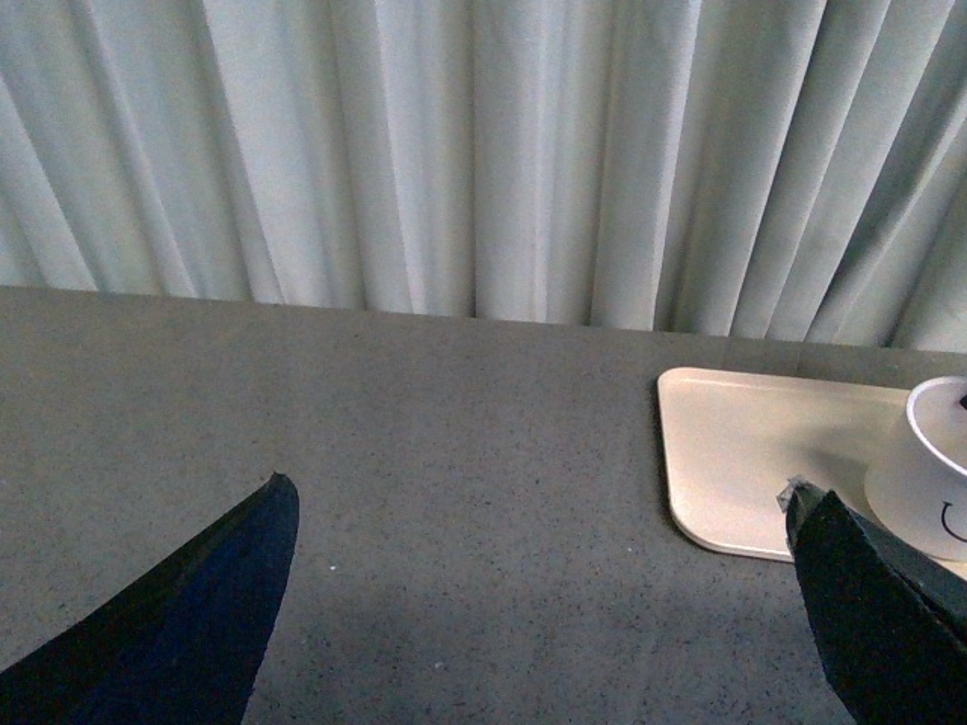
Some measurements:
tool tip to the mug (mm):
367
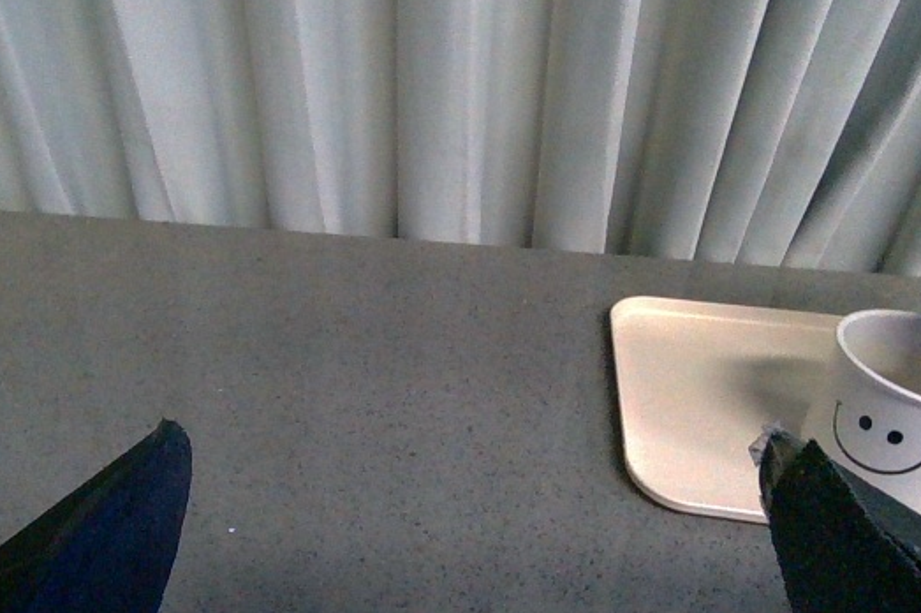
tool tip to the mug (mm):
347
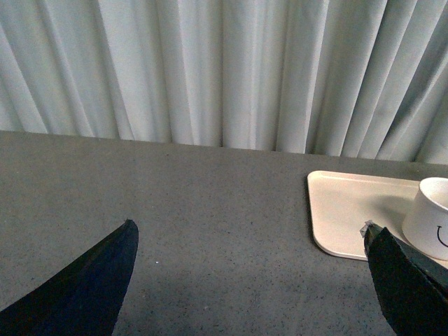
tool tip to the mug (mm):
372
